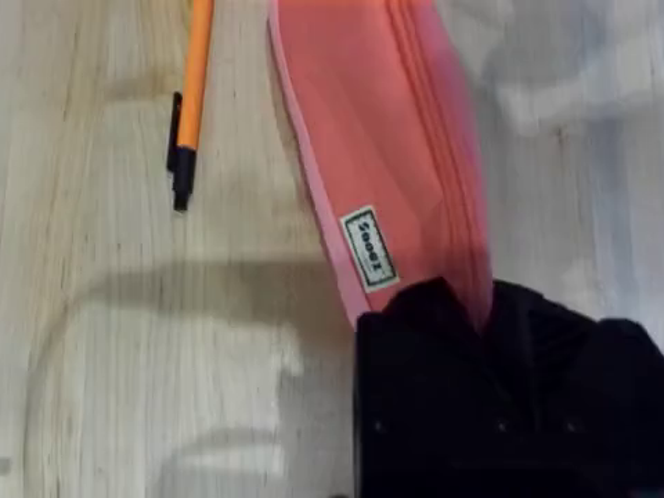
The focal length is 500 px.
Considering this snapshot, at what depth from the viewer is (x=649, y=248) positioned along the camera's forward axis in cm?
28.5

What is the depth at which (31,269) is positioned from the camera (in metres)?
0.257

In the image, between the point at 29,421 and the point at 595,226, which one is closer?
the point at 29,421

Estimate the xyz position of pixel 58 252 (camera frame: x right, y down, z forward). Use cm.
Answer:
(-13.9, 0.2, 26.0)

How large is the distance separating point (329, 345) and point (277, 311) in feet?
0.106

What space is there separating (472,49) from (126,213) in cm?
21.6

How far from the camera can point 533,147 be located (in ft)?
0.950

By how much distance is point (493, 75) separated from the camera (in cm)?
29.4

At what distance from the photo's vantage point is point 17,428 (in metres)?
0.245

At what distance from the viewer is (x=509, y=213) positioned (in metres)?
0.282

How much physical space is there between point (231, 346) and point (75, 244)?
0.313 feet

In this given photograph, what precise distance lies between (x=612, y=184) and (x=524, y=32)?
0.342 ft

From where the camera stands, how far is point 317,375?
10.23 inches

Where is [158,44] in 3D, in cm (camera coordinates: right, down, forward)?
(-9.5, -11.2, 28.1)

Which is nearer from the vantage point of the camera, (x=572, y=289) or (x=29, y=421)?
(x=29, y=421)

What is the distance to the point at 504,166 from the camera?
286 mm

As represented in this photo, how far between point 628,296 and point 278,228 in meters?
0.200

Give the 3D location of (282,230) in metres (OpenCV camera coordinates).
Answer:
(-0.026, -0.010, 0.270)

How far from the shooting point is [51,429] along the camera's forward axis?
24.6cm

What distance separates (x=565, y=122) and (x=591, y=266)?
3.37 inches

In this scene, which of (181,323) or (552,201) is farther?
(552,201)
